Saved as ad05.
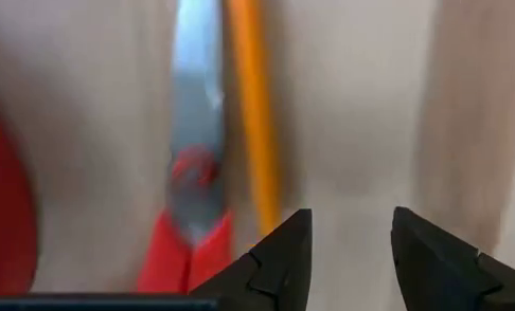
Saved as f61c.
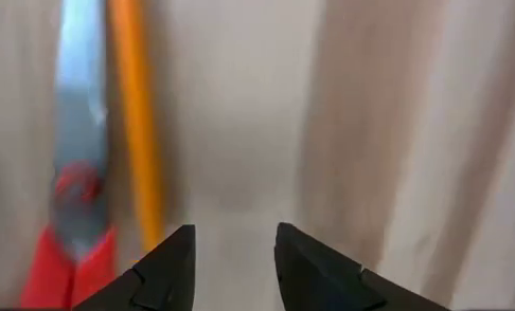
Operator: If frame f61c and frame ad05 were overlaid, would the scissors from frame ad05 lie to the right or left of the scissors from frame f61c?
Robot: right
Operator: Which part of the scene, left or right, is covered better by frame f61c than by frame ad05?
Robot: right
